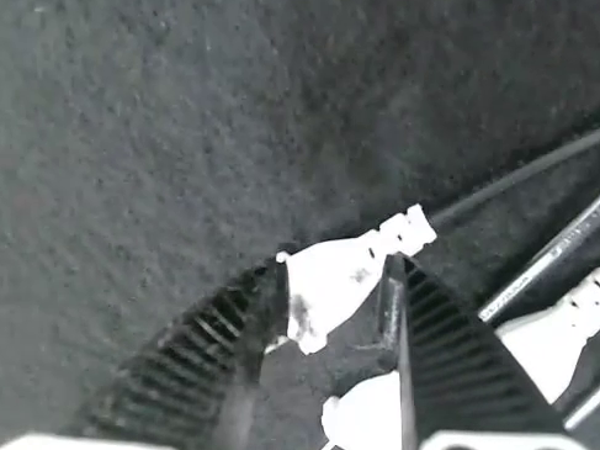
Is the surface at (x=340, y=96) in front of the loose white plug at pixel (x=366, y=418), as seen from the camera?

yes

what is distance of the surface at (x=308, y=241) to the camera
[millimetres]

138

Can you tell how far the small white two-prong plug at pixel (x=333, y=284) is from the camera in millimetres?

126

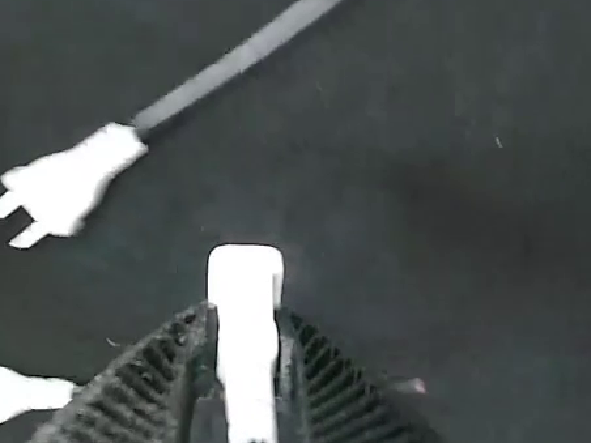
Is the white block at pixel (x=245, y=278) in front of the surface at (x=103, y=199), as seen from the camera?

yes

what is distance of the surface at (x=477, y=396) to the camera
[millimetres]

216

Can you tell how far the surface at (x=177, y=327) is from the camera in millimetres?

120

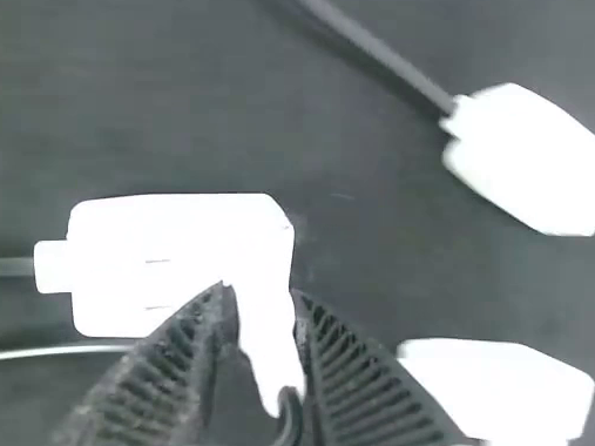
Is the surface at (x=124, y=200) in front of the surface at (x=326, y=201), as seen from the camera?

yes

what is distance of the socket at pixel (x=163, y=258) to the camera
[millimetres]

145

Can you tell how far the surface at (x=509, y=110) is from the camera in millimetres?

178

